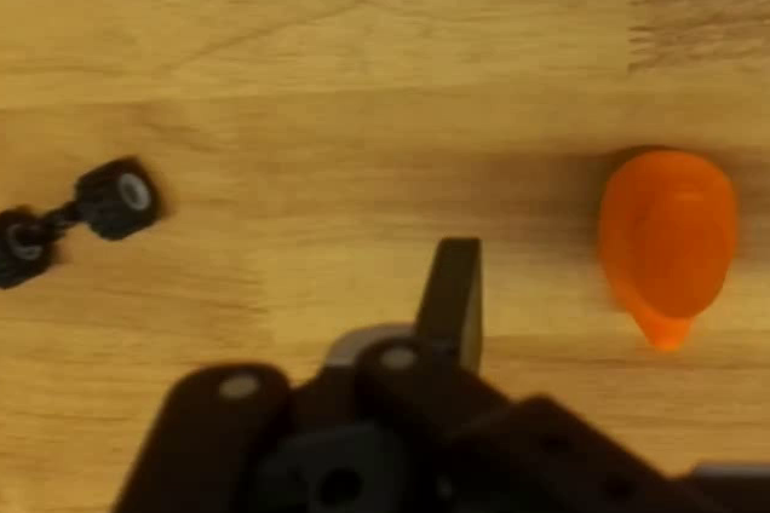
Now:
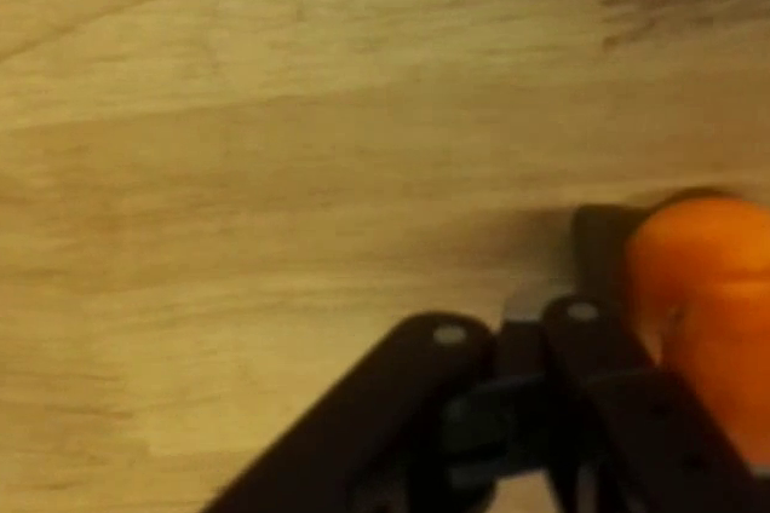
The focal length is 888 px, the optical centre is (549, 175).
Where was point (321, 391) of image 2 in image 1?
[407, 299]
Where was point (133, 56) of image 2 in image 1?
[308, 53]
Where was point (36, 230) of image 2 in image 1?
[219, 170]
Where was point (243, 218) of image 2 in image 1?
[369, 170]
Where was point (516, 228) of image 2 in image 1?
[558, 188]
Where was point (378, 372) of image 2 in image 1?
on the gripper
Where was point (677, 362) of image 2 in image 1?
moved
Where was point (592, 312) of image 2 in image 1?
on the gripper
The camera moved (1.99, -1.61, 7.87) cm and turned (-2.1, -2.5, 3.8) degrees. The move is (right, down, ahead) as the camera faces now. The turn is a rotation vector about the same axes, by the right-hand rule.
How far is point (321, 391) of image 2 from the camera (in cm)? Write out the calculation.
In image 1: (407, 299)
Lens distortion: small
Without the rotation = (407, 299) rotated by (2.1, 2.5, -3.8) degrees = (454, 273)
Disparity in x = 454 - 321 = 133 px
Pixels from centre = 454 - 549 = -95 px
Depth = (focal length * move right - pixels from centre * move ahead) / disparity = (888 * 1.99 - (-95) * 7.87) / 133 = (1767.12 - (-747.65)) / 133 = 2514.77 / 133 = 18.9 cm
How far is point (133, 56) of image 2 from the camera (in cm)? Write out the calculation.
In image 1: (308, 53)
Lens distortion: small
Without the rotation = (308, 53) rotated by (2.1, 2.5, -3.8) degrees = (339, 36)
Disparity in x = 339 - 133 = 206 px
Pixels from centre = 339 - 549 = -210 px
Depth = (focal length * move right - pixels from centre * move ahead) / disparity = (888 * 1.99 - (-210) * 7.87) / 206 = (1767.12 - (-1652.7)) / 206 = 3419.82 / 206 = 16.6 cm
